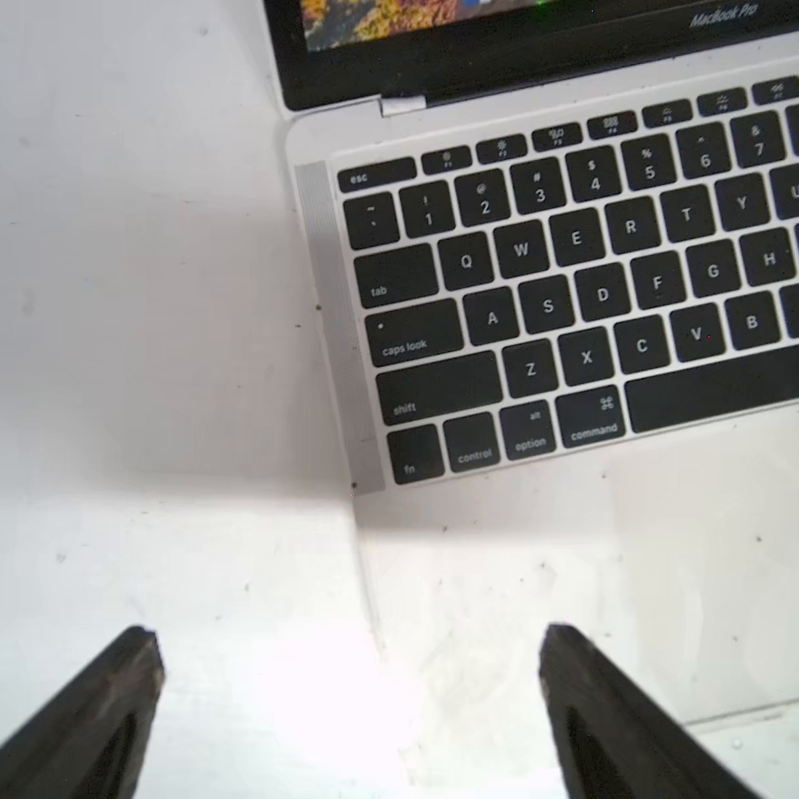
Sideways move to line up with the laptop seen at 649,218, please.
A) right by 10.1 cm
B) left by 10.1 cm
A)
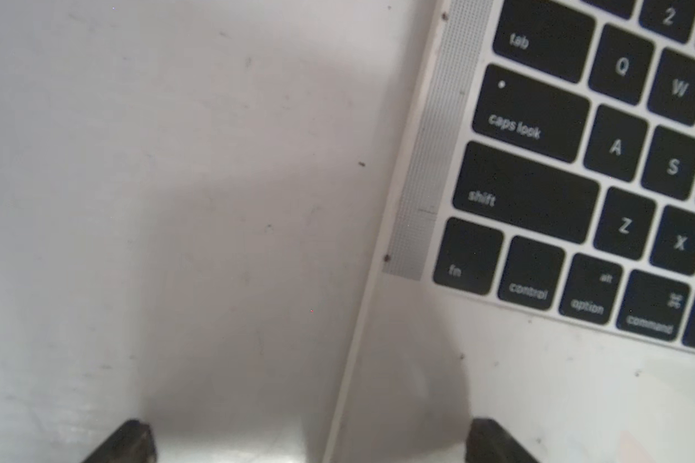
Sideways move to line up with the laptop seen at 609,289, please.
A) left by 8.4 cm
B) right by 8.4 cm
B)
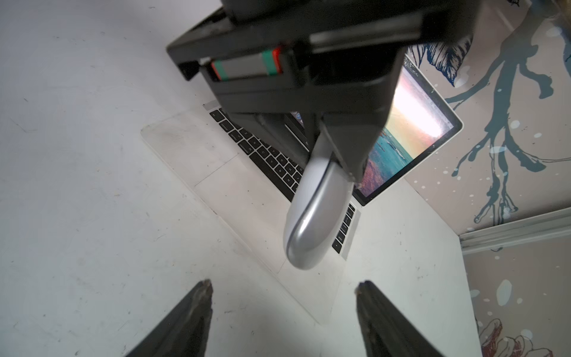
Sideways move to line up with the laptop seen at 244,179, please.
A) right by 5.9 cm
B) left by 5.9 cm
B)
